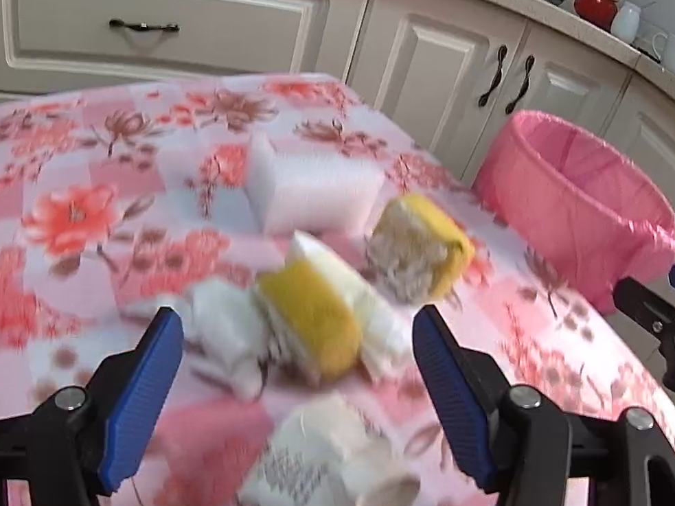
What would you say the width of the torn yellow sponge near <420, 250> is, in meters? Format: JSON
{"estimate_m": 0.068}
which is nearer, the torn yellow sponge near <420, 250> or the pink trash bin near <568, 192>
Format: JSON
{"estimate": "torn yellow sponge"}
